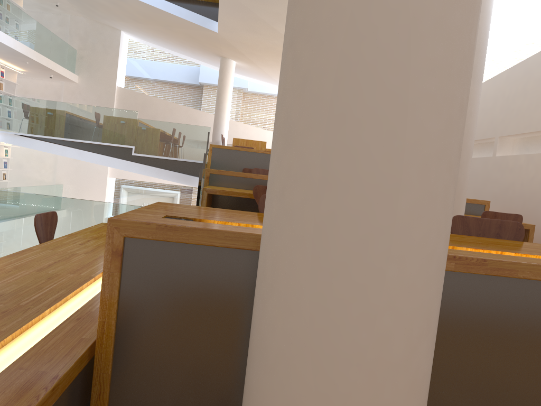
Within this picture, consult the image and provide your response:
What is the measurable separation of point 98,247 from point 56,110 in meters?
8.43

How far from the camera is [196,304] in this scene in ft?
4.44

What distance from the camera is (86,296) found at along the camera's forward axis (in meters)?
1.90

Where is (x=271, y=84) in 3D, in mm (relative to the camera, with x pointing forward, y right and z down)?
(14980, 42, -3792)

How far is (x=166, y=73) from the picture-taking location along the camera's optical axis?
1480 cm

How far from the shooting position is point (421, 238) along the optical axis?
3.03 ft

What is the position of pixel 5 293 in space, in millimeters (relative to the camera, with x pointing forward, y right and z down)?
(1748, -990, 338)

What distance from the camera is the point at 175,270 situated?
134cm

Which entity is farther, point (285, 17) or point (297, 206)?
point (285, 17)

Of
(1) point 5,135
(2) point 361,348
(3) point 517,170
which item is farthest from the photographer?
(1) point 5,135

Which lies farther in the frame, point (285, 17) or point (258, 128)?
point (258, 128)

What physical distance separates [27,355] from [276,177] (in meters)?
0.84

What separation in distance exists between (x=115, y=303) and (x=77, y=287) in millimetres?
711

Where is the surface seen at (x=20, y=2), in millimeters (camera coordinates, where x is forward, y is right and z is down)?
(12943, -6896, -5524)

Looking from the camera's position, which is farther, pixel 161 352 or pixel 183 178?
pixel 183 178

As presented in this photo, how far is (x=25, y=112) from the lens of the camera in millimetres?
10101

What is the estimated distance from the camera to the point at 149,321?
135 cm

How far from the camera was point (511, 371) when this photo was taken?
1418 millimetres

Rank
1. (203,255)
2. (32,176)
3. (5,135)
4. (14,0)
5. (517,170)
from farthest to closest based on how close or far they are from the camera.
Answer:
1. (32,176)
2. (14,0)
3. (5,135)
4. (517,170)
5. (203,255)

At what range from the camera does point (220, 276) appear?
1.35 meters

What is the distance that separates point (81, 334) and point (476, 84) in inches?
132

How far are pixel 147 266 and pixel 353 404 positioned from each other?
2.29 feet

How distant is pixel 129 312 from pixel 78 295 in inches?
26.7
